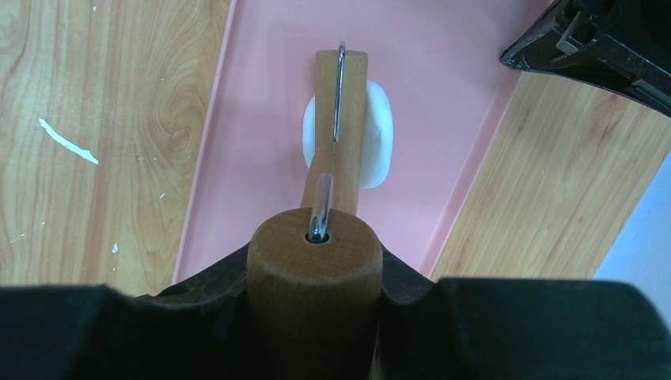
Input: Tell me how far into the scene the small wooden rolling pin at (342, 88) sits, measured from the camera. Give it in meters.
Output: 0.196m, roughly.
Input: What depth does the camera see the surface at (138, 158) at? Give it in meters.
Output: I'd estimate 0.202m.
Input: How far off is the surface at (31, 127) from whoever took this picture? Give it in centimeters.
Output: The depth is 17.7cm.
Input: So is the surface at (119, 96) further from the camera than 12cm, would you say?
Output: Yes.
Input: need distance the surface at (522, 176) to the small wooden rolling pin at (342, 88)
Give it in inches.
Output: Looks like 9.2in.
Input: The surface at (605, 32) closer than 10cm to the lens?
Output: No.
